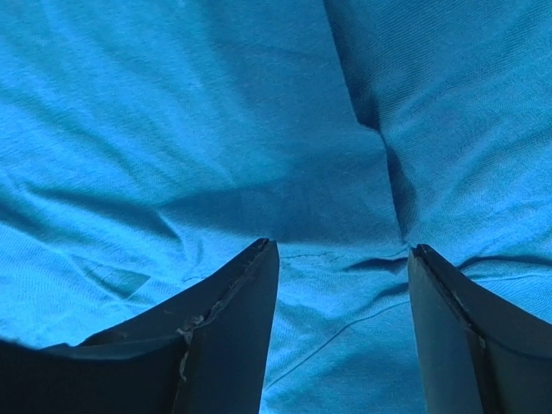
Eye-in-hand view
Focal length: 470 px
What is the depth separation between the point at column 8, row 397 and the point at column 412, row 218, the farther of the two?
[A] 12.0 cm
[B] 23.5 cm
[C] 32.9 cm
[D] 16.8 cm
[A]
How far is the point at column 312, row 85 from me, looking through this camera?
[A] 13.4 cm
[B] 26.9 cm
[A]
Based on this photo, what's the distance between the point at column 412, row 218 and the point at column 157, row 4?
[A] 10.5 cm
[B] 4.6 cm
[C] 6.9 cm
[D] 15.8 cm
[A]
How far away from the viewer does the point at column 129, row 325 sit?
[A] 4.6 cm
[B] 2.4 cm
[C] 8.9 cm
[C]
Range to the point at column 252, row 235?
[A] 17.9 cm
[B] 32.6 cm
[A]
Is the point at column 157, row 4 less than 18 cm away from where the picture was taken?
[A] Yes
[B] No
[A]
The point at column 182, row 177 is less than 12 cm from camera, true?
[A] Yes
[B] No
[B]
